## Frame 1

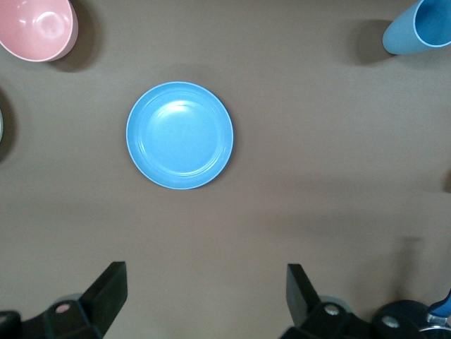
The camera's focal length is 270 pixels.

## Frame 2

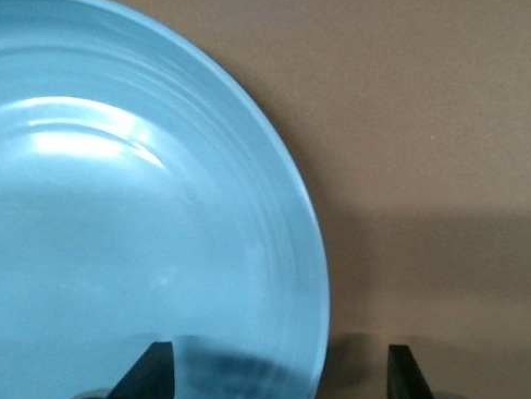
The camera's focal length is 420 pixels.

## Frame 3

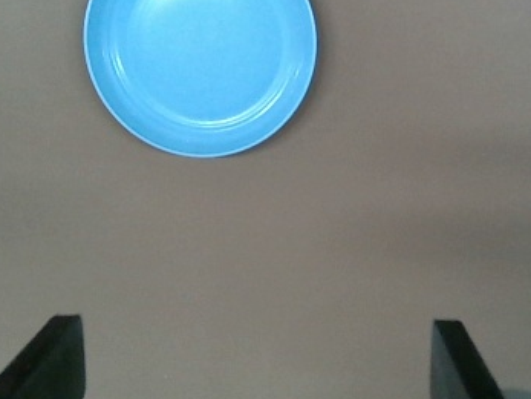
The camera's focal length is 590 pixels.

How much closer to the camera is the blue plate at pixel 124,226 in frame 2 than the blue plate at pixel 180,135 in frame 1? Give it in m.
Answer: 0.369 m
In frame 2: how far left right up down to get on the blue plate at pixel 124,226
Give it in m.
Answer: 0.058 m left, 0.053 m up
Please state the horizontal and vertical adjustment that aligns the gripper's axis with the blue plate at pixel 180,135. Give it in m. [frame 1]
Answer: 0.076 m left, 0.084 m up
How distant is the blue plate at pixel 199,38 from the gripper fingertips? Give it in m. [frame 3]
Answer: approximately 0.390 m
